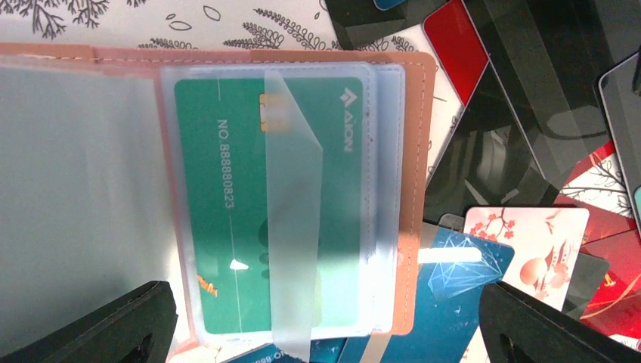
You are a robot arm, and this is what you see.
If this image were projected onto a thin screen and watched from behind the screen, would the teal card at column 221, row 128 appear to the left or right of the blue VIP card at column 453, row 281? Right
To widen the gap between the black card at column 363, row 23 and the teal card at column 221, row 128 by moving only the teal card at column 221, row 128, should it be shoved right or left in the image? Left
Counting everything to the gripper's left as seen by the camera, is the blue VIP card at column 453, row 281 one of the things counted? No
